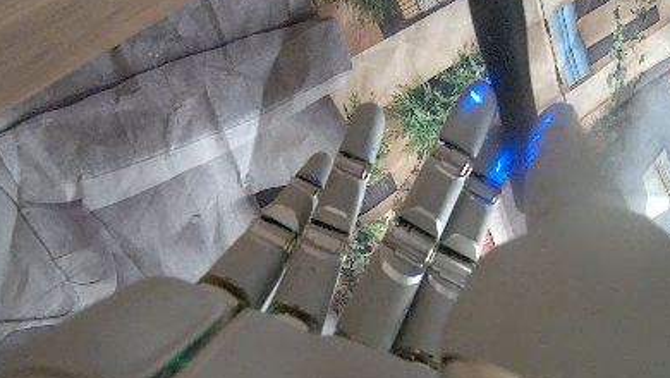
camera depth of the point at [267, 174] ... 58.1 centimeters
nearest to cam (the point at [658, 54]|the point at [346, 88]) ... the point at [346, 88]
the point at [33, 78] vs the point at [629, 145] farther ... the point at [629, 145]
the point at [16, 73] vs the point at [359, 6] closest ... the point at [16, 73]
